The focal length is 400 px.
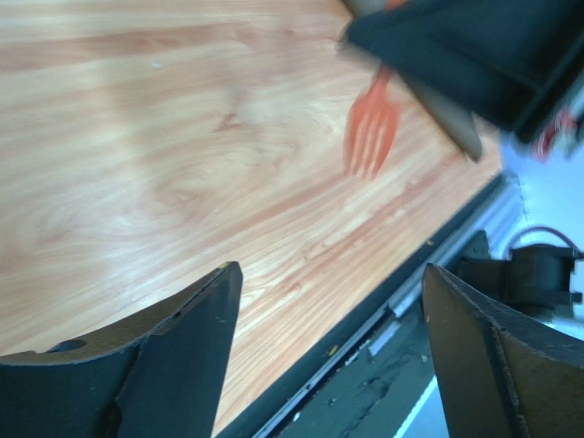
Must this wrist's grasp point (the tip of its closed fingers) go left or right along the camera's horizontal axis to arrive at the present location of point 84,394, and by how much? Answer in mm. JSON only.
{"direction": "left", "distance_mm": 45}

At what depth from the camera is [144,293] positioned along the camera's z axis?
0.26 metres

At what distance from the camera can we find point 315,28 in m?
0.37

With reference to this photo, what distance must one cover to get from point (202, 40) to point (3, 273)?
0.19 meters

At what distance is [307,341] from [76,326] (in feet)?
0.59

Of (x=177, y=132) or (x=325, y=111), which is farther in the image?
(x=325, y=111)

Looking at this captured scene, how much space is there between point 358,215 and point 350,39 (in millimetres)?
252

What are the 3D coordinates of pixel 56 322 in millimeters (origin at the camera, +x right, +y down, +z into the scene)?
(-128, 57, 230)

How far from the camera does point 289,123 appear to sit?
13.50 inches

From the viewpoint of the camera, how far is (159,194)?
0.27 metres

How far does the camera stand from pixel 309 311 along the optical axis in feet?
1.15

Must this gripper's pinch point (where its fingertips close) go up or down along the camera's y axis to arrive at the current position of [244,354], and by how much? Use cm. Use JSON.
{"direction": "down", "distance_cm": 8.3}

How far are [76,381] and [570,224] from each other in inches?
32.78

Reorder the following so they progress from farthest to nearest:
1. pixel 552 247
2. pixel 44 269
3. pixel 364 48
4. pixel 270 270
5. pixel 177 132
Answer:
pixel 552 247
pixel 270 270
pixel 177 132
pixel 44 269
pixel 364 48

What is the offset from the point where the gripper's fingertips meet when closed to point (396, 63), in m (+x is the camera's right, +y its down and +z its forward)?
(0.027, -0.084, 0.009)

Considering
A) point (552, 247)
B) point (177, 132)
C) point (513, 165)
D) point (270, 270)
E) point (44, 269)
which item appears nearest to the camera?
point (44, 269)

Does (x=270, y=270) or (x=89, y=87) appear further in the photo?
(x=270, y=270)

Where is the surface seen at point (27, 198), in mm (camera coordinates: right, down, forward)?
(-139, -11, 224)

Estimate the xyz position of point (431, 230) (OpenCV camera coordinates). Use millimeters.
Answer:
(179, 14, 490)

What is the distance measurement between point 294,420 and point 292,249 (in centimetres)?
14.4

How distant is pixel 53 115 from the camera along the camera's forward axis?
0.23 metres

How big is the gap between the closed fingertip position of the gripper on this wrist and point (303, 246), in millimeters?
199

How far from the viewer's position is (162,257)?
268 mm

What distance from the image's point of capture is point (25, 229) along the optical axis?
22.2 cm

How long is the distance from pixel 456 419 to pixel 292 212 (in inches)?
9.87

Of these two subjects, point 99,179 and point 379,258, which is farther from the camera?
point 379,258

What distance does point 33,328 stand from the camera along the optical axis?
22.3cm
